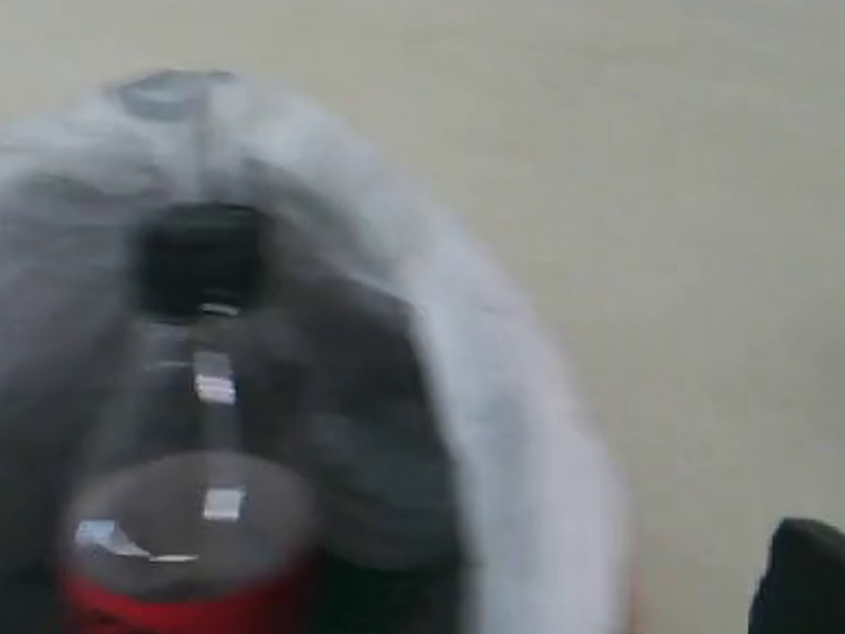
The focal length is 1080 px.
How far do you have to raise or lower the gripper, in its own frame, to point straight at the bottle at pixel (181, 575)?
The gripper's vertical error to the bottle at pixel (181, 575), expressed in its own frame, is 7.8 centimeters down.
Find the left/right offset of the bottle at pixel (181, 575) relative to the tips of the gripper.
Roughly 3.2 centimeters to the left for the bottle at pixel (181, 575).
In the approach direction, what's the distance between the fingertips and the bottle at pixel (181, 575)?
The bottle at pixel (181, 575) is 12.1 centimeters ahead.
